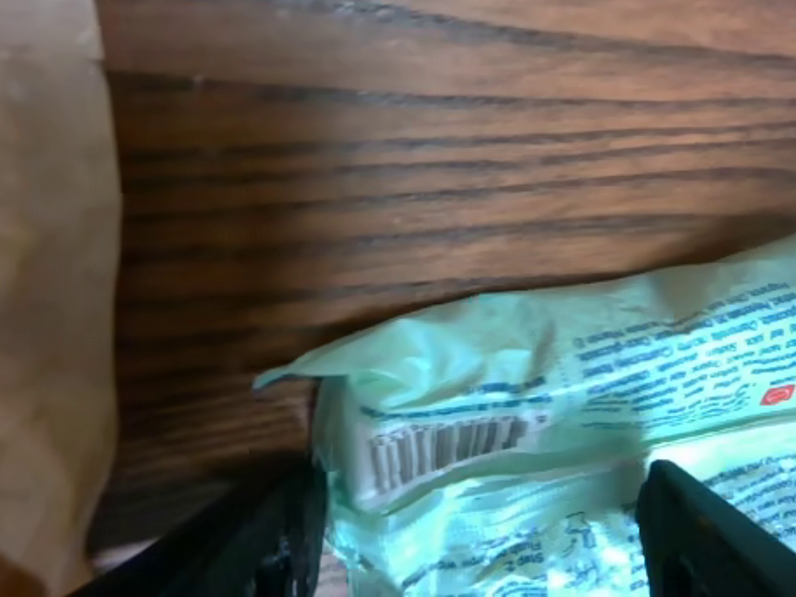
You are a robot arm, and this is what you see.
Q1. Would you disagree or agree with calling it a mistake to say the teal packet @ (741, 368) is left of the gripper from the camera's view?
A1. agree

Q2. A hand reaching in from which edge of the photo is more likely to knock the teal packet @ (741, 368), right or left?
A2. right

